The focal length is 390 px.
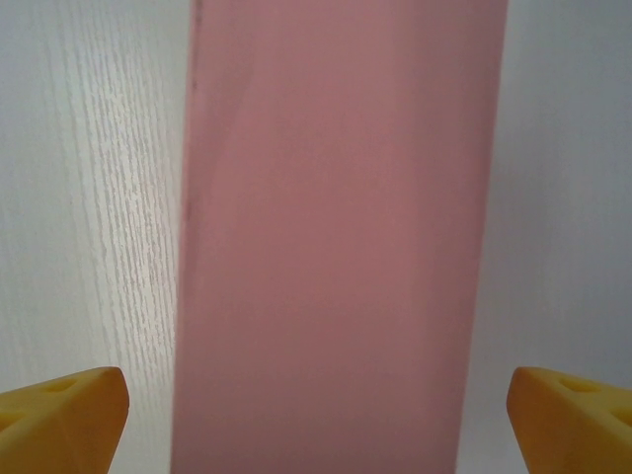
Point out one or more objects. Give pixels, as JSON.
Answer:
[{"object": "paper box", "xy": [336, 227]}]

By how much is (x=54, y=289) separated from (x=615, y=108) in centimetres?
23.4

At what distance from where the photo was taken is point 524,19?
14.4 centimetres

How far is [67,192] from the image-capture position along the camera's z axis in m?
0.153

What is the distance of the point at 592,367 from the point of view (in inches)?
6.16

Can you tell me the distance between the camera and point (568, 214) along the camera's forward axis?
0.495ft

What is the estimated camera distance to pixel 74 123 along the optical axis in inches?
5.91

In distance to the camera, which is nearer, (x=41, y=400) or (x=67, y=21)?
(x=41, y=400)

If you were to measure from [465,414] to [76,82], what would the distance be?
0.205 meters

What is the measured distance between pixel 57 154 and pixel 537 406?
0.589 feet

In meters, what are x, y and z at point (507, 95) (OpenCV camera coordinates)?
(0.073, -0.054, 0.147)

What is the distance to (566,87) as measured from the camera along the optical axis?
14.6 centimetres

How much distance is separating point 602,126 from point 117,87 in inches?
7.44

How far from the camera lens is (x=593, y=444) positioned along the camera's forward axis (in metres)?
0.067

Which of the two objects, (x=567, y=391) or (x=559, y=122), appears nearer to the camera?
(x=567, y=391)

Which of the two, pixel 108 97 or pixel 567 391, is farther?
pixel 108 97

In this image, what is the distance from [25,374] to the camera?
0.161 m

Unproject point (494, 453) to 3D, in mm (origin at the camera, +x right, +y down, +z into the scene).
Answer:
(74, 91, 160)
